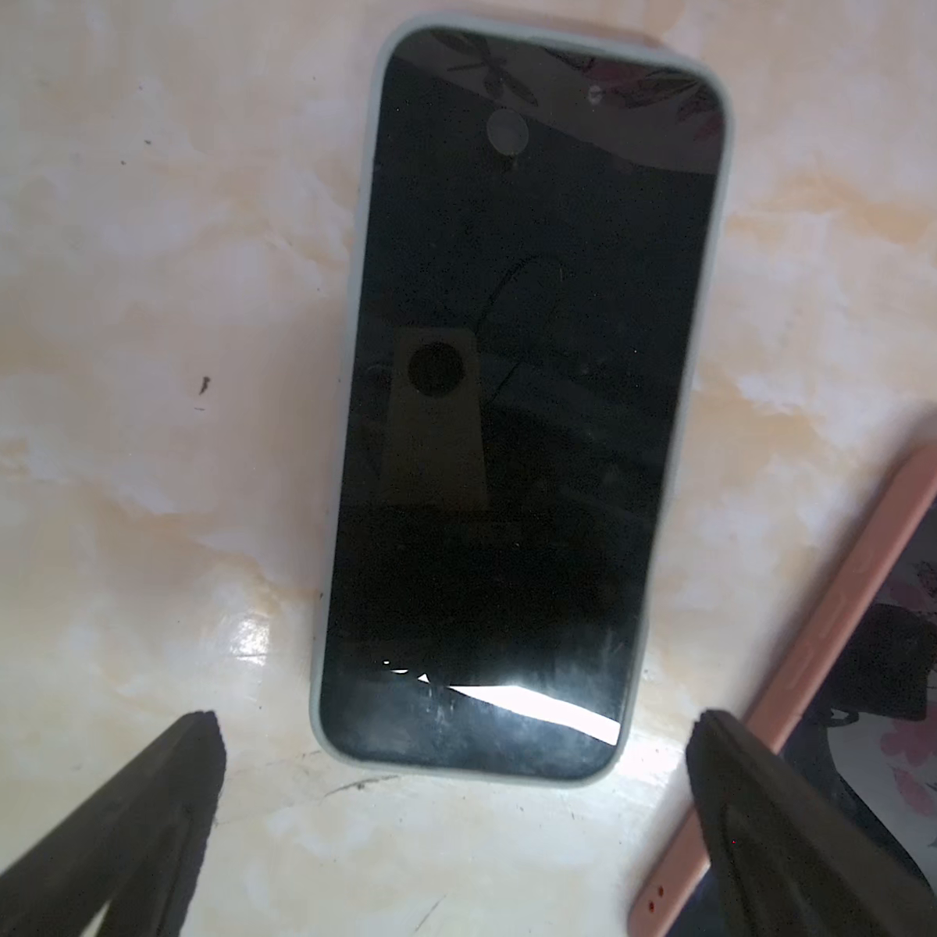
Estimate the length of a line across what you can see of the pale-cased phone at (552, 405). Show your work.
Physical span: about 7.3 cm
Edges: (343, 382), (680, 420)
Span in the image = sqrt((680 - 343)^2 + (420 - 382)^2) = 339 px
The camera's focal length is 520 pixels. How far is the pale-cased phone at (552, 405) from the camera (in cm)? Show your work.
Distance = focal length * physical span / span in the image = 520 * 7.3 / 339 = 11.2 cm
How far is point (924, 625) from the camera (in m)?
0.122
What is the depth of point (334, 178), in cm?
11.5
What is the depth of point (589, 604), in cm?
11.8
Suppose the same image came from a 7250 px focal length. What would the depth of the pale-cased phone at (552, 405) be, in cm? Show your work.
Distance = focal length * physical span / span in the image = 7250 * 7.3 / 339 = 156.1 cm
